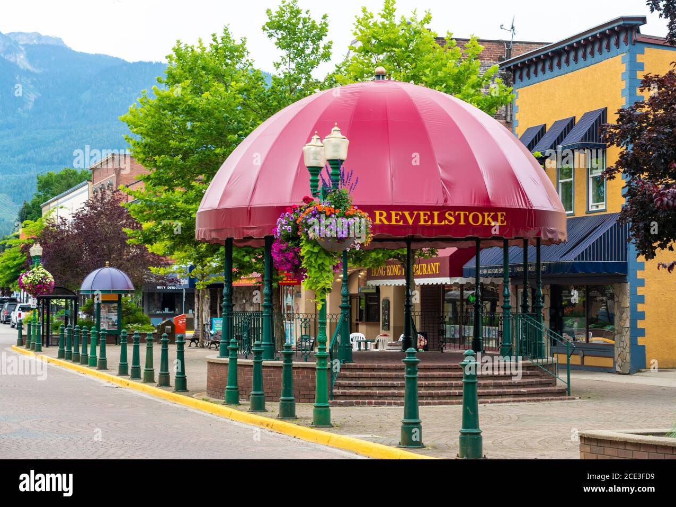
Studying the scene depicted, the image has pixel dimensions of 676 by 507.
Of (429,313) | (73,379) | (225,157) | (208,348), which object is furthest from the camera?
(208,348)

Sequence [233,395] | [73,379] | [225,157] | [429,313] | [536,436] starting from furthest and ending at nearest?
[429,313]
[225,157]
[73,379]
[233,395]
[536,436]

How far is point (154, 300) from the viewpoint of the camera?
238 ft

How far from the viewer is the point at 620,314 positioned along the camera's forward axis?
27.4 meters

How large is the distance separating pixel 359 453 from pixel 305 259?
3.87 meters

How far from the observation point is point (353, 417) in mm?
15258

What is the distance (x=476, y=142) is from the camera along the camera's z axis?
751 inches

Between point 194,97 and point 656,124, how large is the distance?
48.3ft

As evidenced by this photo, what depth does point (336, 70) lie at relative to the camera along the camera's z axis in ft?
106

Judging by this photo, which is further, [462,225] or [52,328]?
[52,328]

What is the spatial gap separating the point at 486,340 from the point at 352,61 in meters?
10.2

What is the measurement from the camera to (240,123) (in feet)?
94.8

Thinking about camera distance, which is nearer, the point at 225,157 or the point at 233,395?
the point at 233,395

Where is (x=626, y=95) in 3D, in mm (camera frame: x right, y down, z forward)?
(8406, -4608, 27478)

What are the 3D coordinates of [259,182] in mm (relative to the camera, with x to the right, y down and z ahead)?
(-1563, -1411, 18764)

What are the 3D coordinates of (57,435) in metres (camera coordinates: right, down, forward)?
(-3.83, 2.49, 12.89)

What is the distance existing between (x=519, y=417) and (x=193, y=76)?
63.5 feet

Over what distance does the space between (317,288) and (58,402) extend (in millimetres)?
6500

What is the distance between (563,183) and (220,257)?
38.7 ft

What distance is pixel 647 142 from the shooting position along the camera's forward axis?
61.7 feet

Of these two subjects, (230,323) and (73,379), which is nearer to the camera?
(230,323)

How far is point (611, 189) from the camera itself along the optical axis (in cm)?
2779

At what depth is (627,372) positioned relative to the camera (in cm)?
2710
